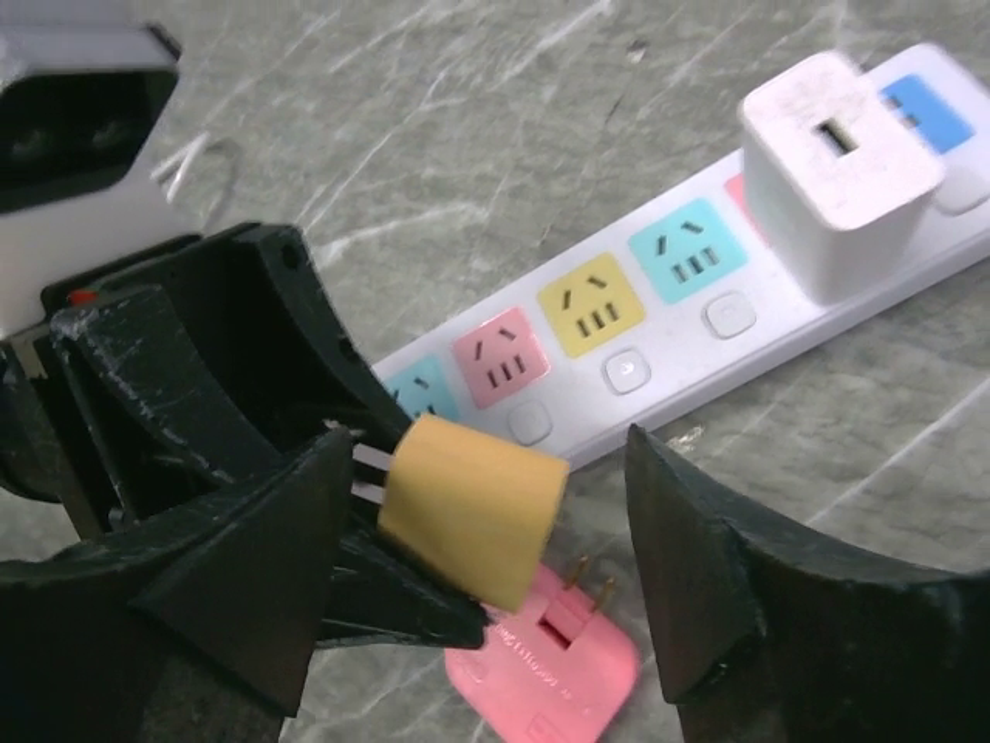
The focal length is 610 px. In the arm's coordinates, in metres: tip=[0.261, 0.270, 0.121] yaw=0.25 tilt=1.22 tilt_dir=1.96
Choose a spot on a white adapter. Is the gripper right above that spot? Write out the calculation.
White adapter: at (840, 181)
Spot straight below the gripper: (496, 448)
Error right in the picture: about 0.091 m
Error up in the picture: about 0.070 m
Picture right, in the arm's axes = (cos(yaw), sin(yaw)) = (cos(0.25), sin(0.25)) = (0.969, 0.247)
Picture up, in the arm's axes = (-sin(yaw), cos(yaw)) = (-0.247, 0.969)
Move = error right * picture right + error up * picture up = 0.091 * (0.969, 0.247) + 0.070 * (-0.247, 0.969) = (0.071, 0.090) m
Goal = tip + move = (0.261, 0.270) + (0.071, 0.090) = (0.332, 0.360) m
Distance to move = sqrt(0.071^2 + 0.090^2) = 0.115 m
Lined up (within 0.02 m)? 0.115 >= 0.02, so no
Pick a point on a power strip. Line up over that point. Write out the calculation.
Power strip: at (559, 362)
Spot straight below the gripper: (496, 448)
Error right in the picture: about -0.007 m (measured parallel to the ground, though from here the point appears right of the landing spot)
Error up in the picture: about 0.047 m
Picture right, in the arm's axes = (cos(yaw), sin(yaw)) = (cos(0.25), sin(0.25)) = (0.969, 0.247)
Picture up, in the arm's axes = (-sin(yaw), cos(yaw)) = (-0.247, 0.969)
Move = error right * picture right + error up * picture up = -0.007 * (0.969, 0.247) + 0.047 * (-0.247, 0.969) = (-0.018, 0.044) m
Goal = tip + move = (0.261, 0.270) + (-0.018, 0.044) = (0.243, 0.314) m
Distance to move = sqrt((-0.018)^2 + 0.044^2) = 0.048 m
Lined up already (within 0.02 m)? 0.048 >= 0.02, so no
